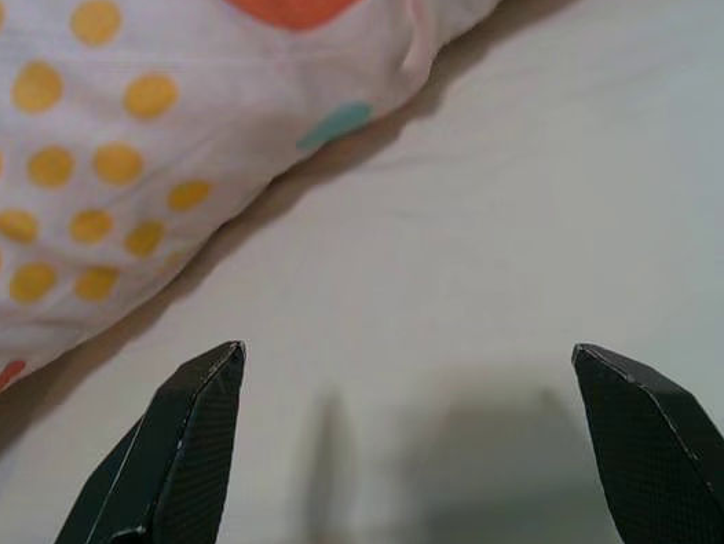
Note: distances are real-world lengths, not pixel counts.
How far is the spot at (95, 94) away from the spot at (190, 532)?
About 5.8 inches.
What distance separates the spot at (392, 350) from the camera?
About 7.8 inches.
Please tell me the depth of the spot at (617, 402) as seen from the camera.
About 3.7 inches.
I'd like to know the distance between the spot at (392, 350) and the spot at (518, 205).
About 2.7 inches.
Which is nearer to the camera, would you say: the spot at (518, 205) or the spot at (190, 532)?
The spot at (190, 532).
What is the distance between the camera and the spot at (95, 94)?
About 6.9 inches.
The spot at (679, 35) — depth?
About 8.5 inches.
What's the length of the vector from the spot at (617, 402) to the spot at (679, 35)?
About 7.2 inches.
